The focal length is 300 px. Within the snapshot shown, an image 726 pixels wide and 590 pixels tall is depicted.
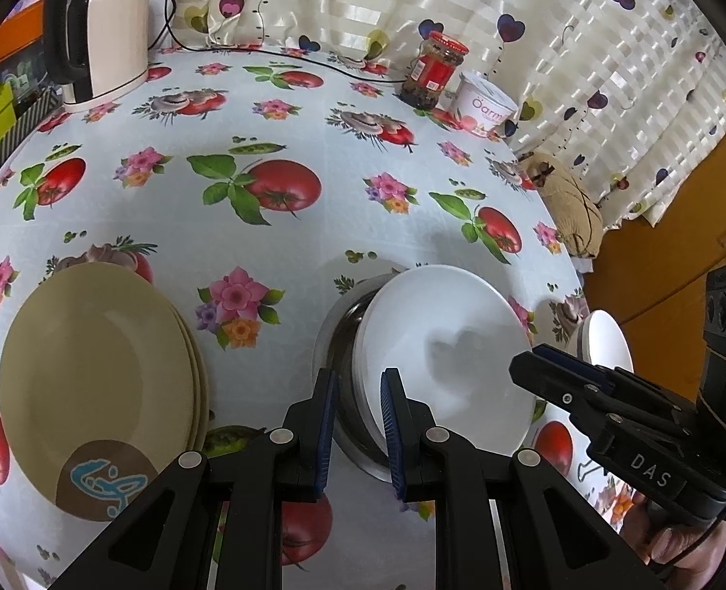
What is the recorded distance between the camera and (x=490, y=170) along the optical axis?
0.390m

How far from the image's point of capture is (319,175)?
10.25 inches

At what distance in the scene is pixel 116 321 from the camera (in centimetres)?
12.7

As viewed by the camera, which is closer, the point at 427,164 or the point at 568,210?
the point at 427,164

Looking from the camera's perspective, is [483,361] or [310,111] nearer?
[483,361]

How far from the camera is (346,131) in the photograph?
1.019 ft

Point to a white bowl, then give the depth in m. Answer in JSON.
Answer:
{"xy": [446, 345], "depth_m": 0.175}

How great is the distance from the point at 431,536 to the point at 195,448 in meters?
0.161

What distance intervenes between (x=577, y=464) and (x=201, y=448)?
33.2 centimetres

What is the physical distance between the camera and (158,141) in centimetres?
22.0

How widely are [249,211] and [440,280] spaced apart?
0.154 m

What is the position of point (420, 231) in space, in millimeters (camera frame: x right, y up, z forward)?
(53, 58, 269)

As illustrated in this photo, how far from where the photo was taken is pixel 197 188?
212 millimetres

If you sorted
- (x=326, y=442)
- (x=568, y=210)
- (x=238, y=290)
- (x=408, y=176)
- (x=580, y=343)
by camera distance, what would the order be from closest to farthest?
(x=326, y=442)
(x=238, y=290)
(x=580, y=343)
(x=408, y=176)
(x=568, y=210)

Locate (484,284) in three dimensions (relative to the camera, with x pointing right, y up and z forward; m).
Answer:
(0.070, 0.006, 0.164)

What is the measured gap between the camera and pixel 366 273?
228mm

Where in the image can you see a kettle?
[108, 37]

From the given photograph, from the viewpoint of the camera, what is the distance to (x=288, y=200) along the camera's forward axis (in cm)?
23.6

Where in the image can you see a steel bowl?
(343, 335)

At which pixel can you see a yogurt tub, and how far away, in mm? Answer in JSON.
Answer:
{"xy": [485, 105], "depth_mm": 384}

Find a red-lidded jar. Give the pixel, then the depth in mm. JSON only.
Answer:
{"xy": [436, 71], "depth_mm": 349}

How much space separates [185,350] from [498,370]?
171mm
